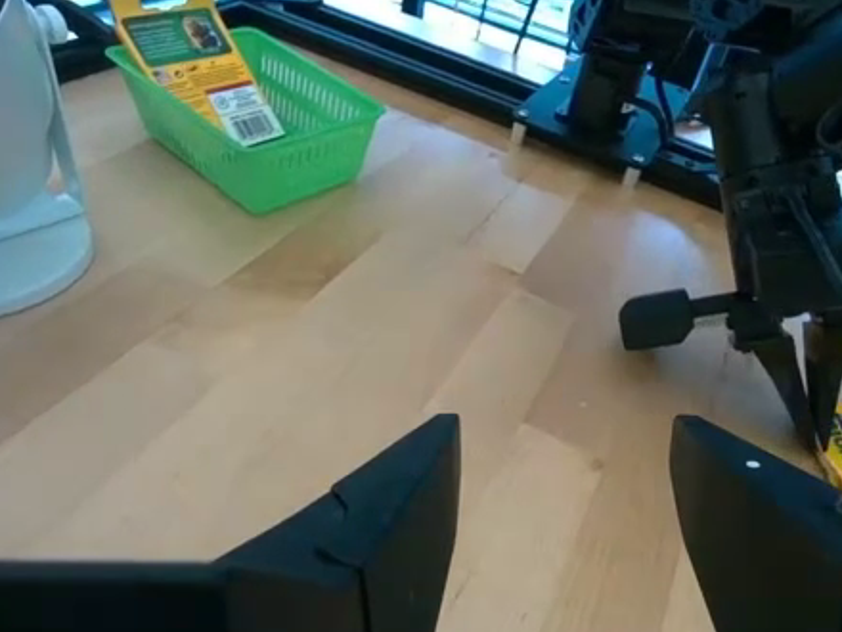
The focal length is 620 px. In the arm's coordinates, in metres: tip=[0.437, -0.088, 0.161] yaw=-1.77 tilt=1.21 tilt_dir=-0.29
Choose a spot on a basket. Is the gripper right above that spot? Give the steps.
Basket: pixel (268, 175)
Going straight down, the gripper lands: below the picture
Error right in the picture ≈ -0.132 m
Error up in the picture ≈ 0.277 m
Picture right, in the arm's axes = (cos(yaw), sin(yaw)) = (cos(-1.77), sin(-1.77)) = (-0.198, -0.980)
Picture up, in the arm's axes = (-sin(yaw), cos(yaw)) = (0.980, -0.198)
Move = error right × picture right + error up × picture up = -0.132 × (-0.198, -0.980) + 0.277 × (0.980, -0.198) = (0.298, 0.075) m
Goal = tip + move = (0.437, -0.088) + (0.298, 0.075) = (0.735, -0.013) m
Length of the move = √(0.298² + 0.075²) = 0.307 m
Lined up (within 0.02 m)? 0.307 ≥ 0.02, so no
